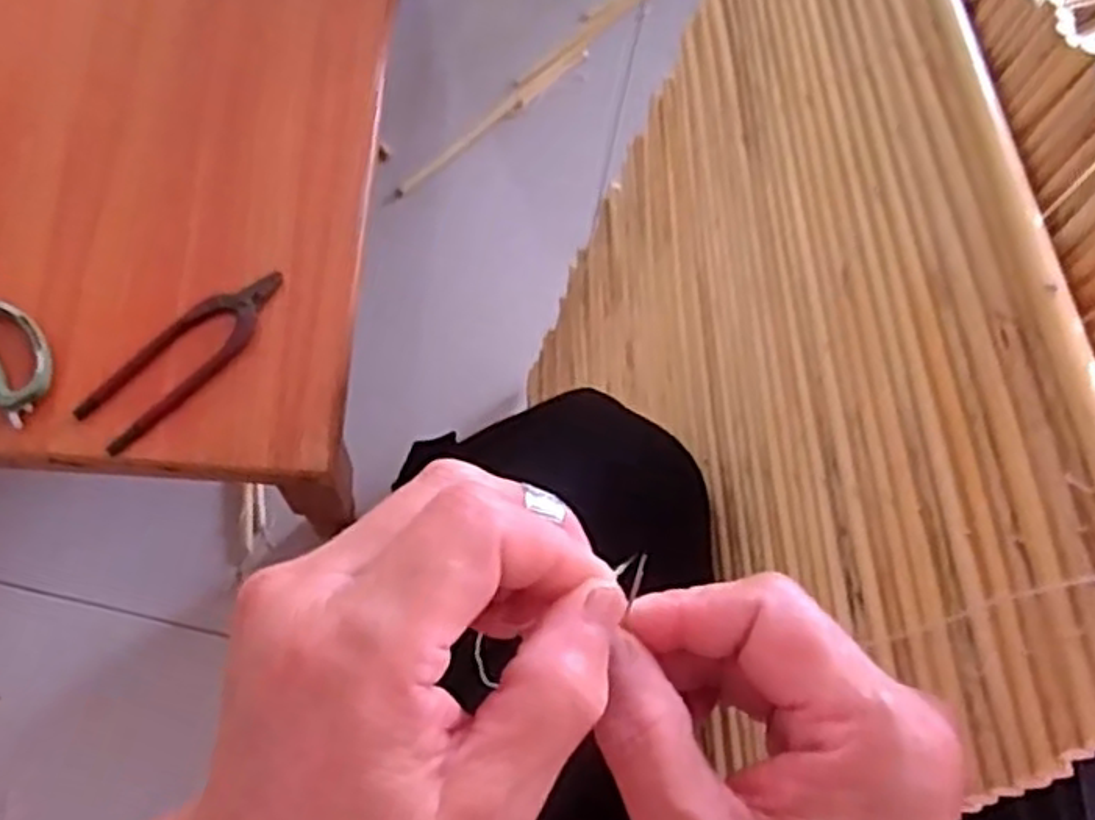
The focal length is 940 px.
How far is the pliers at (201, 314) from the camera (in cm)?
61.4
